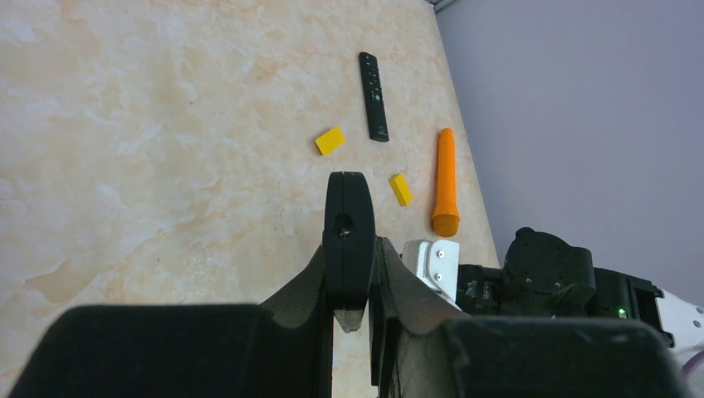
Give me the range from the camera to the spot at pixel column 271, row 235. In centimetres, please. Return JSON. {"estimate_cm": 41.2}
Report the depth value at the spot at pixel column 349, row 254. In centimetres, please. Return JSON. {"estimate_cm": 9.5}
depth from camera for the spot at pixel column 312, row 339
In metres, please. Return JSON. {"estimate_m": 0.079}
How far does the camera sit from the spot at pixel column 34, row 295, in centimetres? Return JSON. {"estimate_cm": 25.8}
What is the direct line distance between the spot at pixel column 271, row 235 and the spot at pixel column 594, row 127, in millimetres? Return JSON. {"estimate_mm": 693}
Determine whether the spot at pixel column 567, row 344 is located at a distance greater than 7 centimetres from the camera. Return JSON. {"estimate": false}
